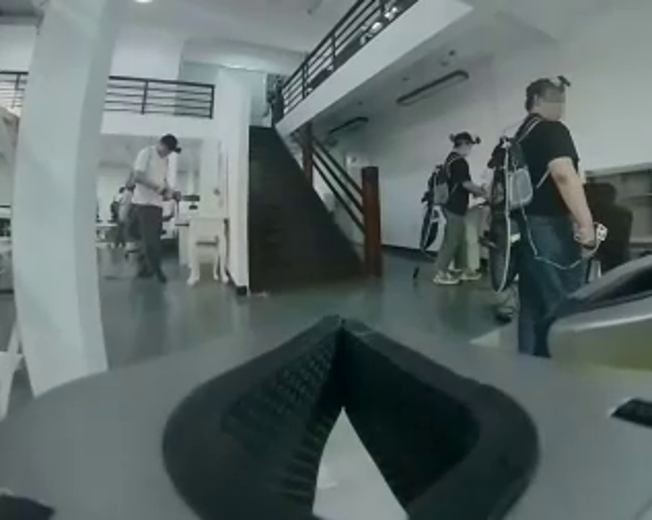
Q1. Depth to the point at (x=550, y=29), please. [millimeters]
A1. approximately 1869 mm

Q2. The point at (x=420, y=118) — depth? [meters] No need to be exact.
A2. approximately 3.95 m

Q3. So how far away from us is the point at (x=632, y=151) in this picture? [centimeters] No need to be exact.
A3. approximately 184 cm

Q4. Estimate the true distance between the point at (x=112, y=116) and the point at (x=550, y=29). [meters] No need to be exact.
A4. approximately 7.22 m

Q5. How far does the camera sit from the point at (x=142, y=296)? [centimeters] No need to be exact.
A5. approximately 284 cm

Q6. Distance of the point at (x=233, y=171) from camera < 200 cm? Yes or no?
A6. no

